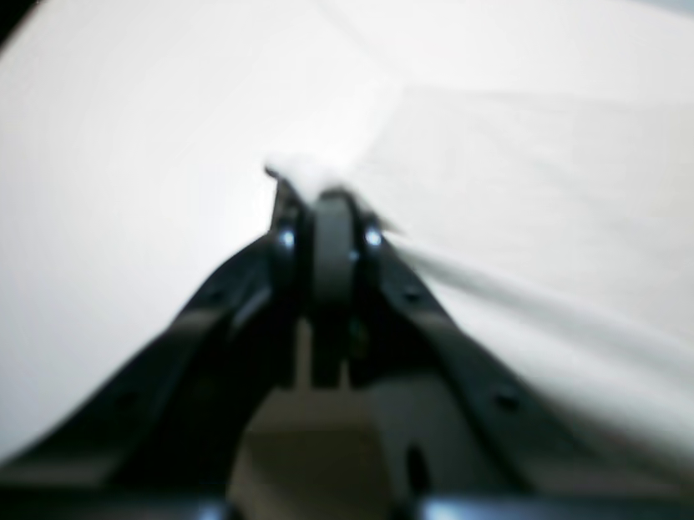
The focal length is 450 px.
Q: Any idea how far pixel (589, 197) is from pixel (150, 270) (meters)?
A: Roughly 0.327 meters.
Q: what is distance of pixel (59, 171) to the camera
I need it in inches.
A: Roughly 12.3 inches.
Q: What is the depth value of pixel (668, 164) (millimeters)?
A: Roughly 392 millimeters.
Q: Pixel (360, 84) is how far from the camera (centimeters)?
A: Roughly 39.6 centimeters.
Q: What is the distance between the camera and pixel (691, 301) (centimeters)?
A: Roughly 32.8 centimeters.
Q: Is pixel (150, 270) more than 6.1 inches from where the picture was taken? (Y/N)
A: Y.
